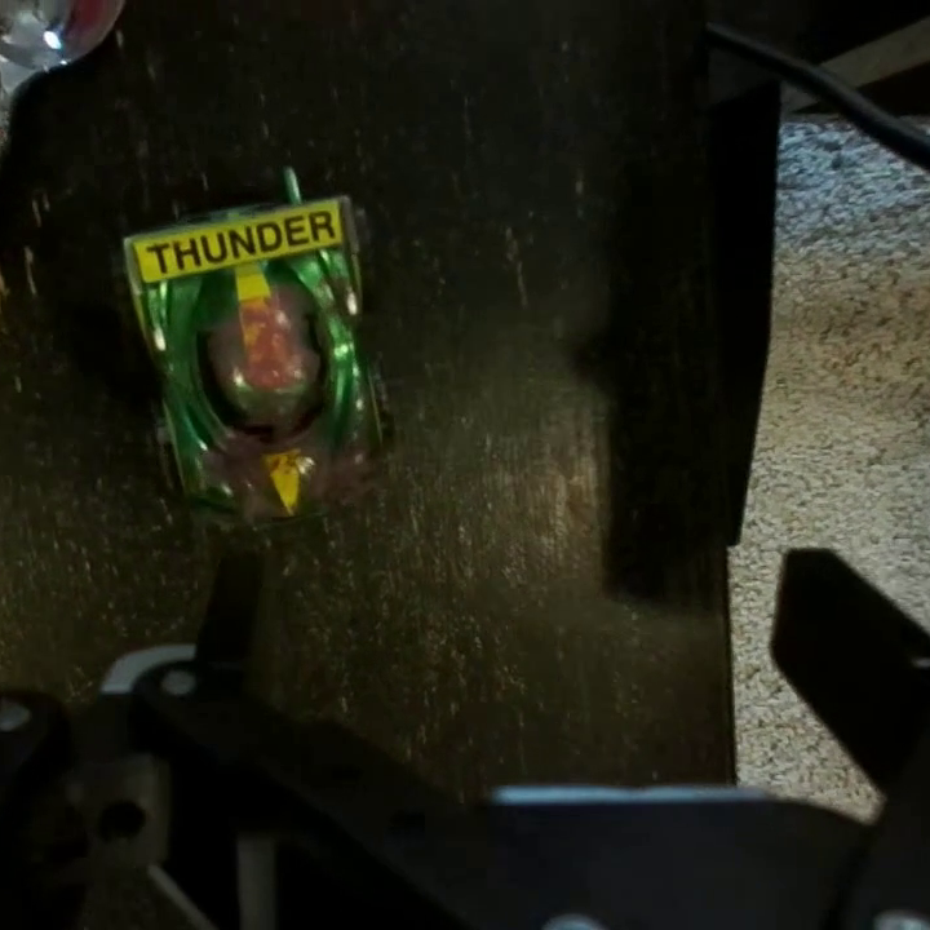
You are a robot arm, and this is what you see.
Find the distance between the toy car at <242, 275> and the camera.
0.211 m
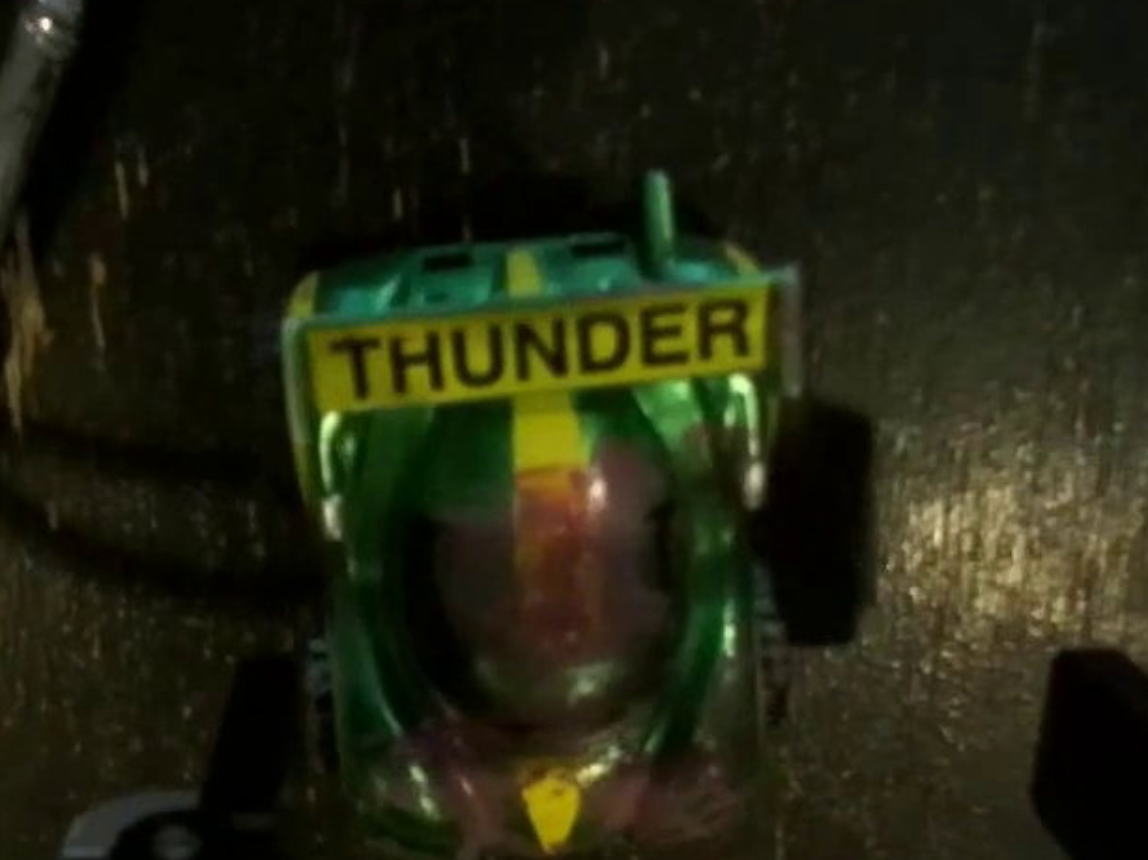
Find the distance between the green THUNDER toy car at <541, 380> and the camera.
0.136 m
